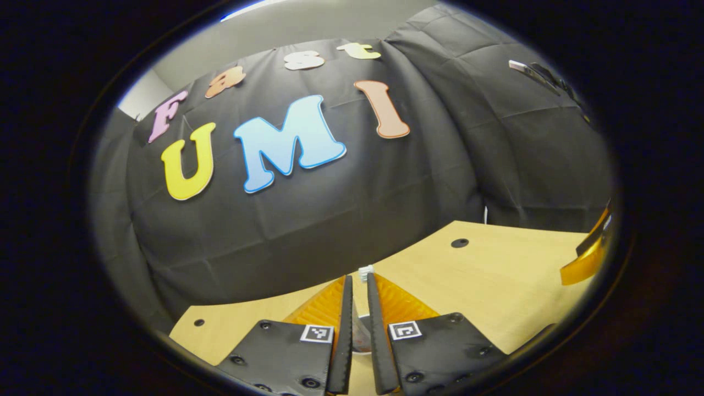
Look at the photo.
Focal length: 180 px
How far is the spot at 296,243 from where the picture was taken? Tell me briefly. From the viewpoint of this photo, the spot at 296,243 is 576 mm away.
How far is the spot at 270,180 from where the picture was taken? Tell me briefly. From the viewpoint of this photo, the spot at 270,180 is 581 mm away.
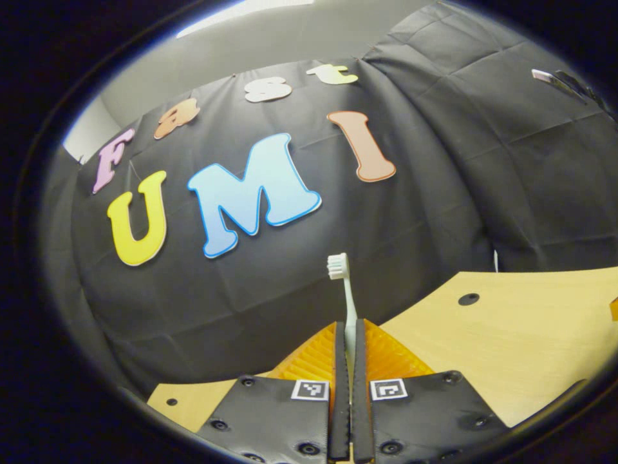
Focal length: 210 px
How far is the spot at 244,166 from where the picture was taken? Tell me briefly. From the viewpoint of this photo, the spot at 244,166 is 665 mm away.
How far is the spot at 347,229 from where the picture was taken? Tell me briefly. From the viewpoint of this photo, the spot at 347,229 is 624 mm away.
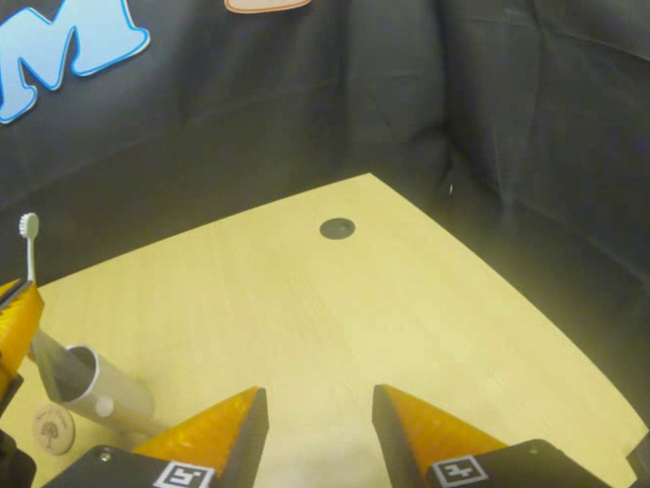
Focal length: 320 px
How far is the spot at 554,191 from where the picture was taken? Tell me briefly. From the viewpoint of this photo, the spot at 554,191 is 384 mm away.
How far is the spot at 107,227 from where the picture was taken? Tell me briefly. From the viewpoint of this photo, the spot at 107,227 is 502 mm away.
